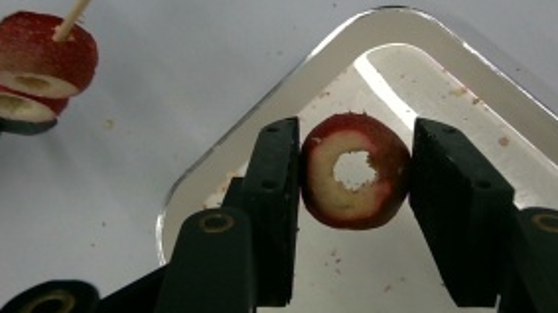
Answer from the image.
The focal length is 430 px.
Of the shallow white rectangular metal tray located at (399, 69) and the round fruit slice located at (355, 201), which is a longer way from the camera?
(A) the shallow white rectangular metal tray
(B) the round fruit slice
A
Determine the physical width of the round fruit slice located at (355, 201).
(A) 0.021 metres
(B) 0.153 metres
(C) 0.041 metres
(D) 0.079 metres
A
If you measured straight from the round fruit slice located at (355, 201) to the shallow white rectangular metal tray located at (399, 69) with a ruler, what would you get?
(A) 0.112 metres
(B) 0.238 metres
A
